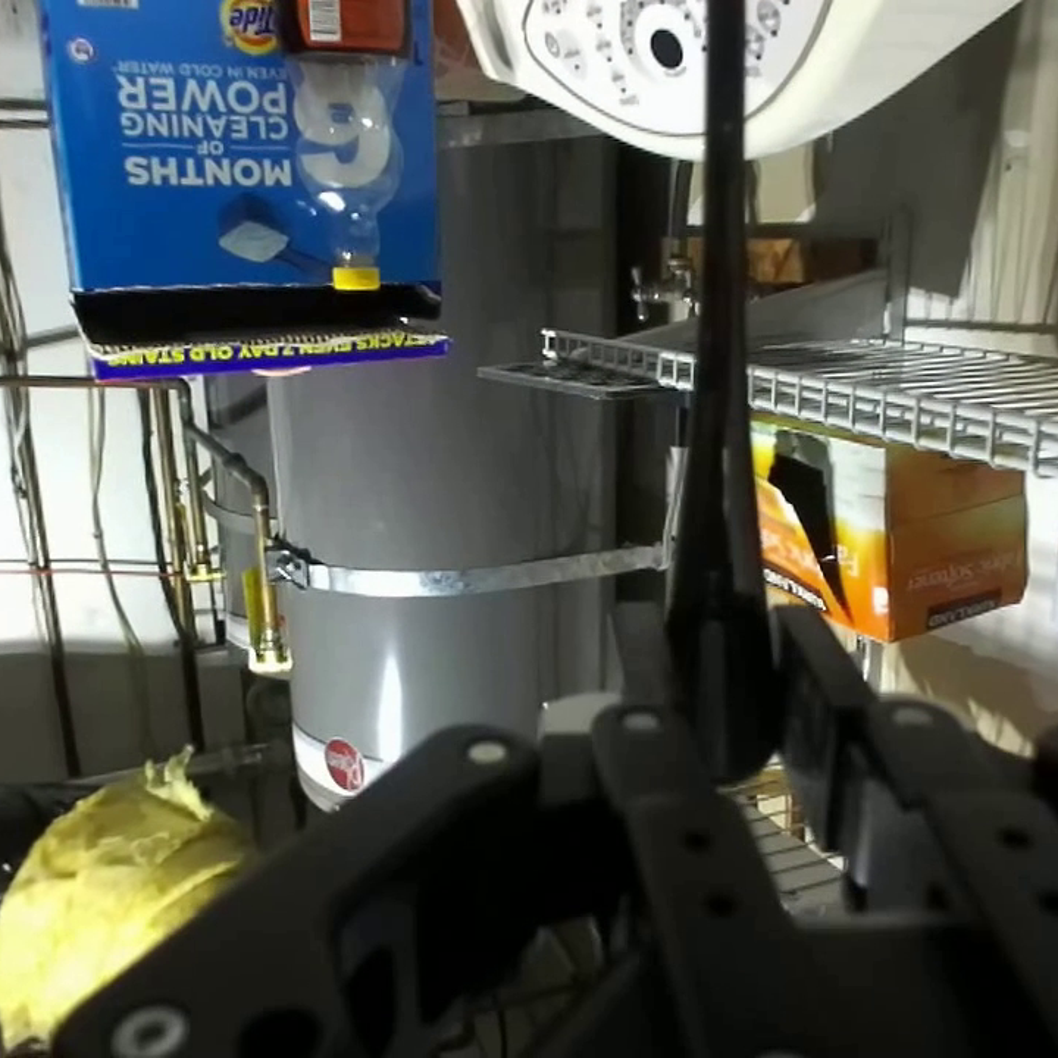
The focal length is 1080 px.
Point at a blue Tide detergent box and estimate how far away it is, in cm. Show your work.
Location: (244, 144)
Endpoints: (63, 191), (435, 175)
Apparent size = sqrt((435 - 63)^2 + (191 - 175)^2) = 372 px
True size ≈ 29.0 cm
Distance from the camera = focal length * true size / apparent size = 1080 * 29.0 / 372 = 84.2 cm
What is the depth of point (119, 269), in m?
0.837
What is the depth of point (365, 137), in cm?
87.8
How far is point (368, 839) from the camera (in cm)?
10.4
